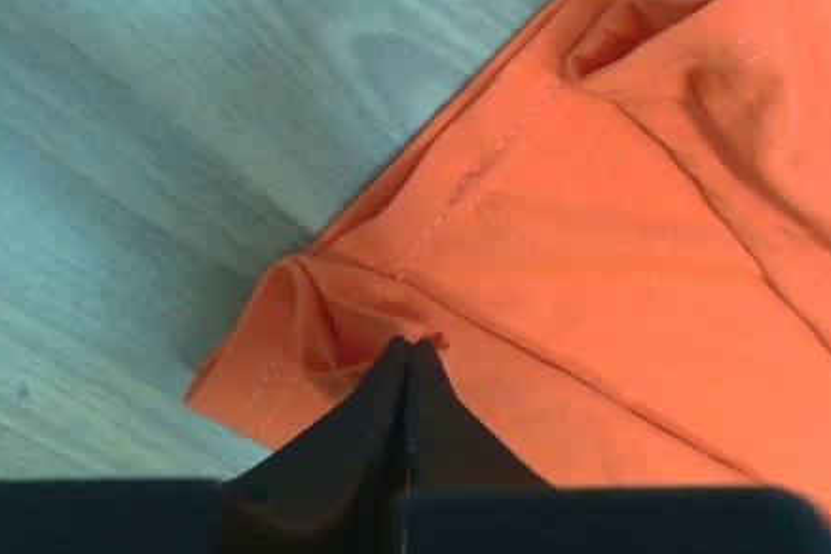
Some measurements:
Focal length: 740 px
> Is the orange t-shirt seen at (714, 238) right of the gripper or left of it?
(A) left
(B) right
B
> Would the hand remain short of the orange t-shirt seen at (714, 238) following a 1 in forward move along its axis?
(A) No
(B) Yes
B
